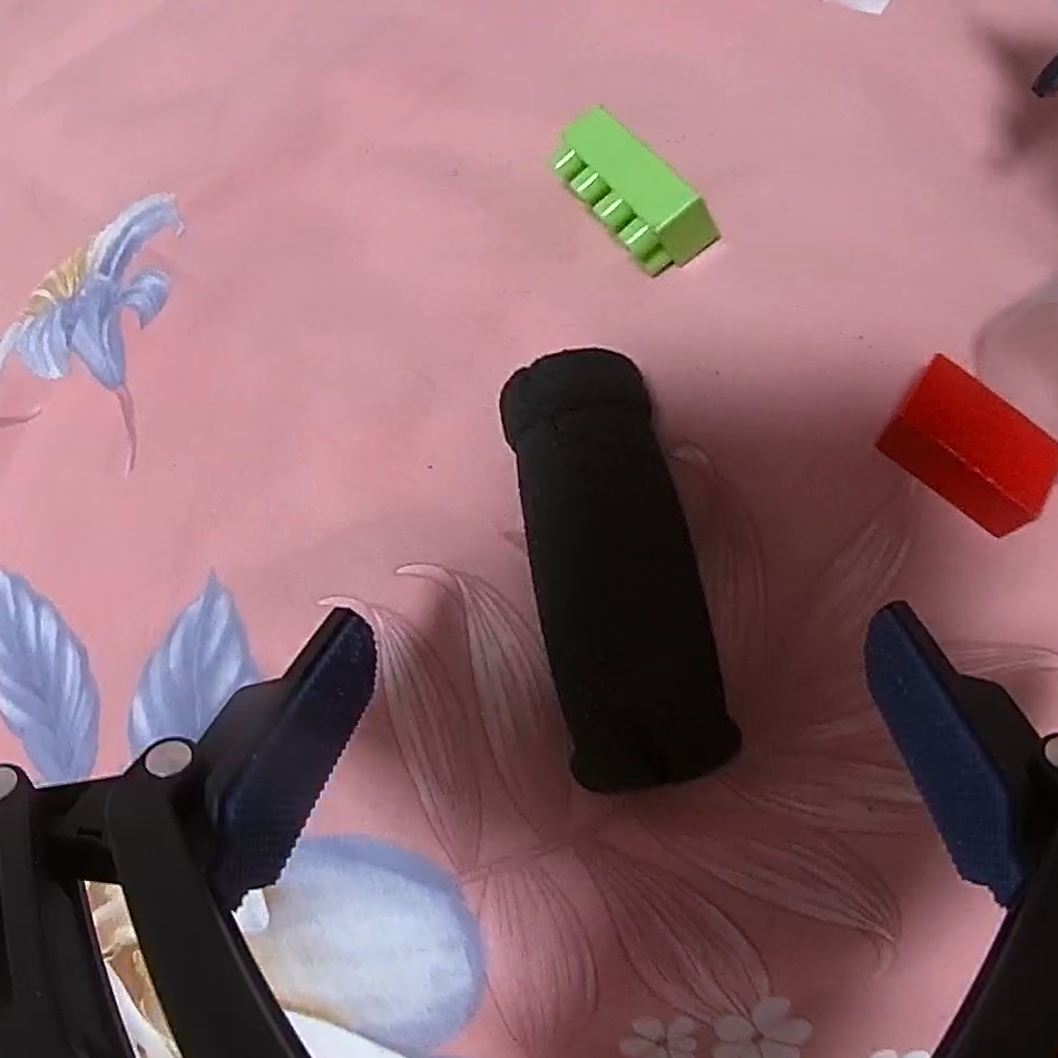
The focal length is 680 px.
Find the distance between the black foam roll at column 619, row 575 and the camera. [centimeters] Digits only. 12.1
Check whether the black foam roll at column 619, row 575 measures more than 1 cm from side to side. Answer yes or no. yes
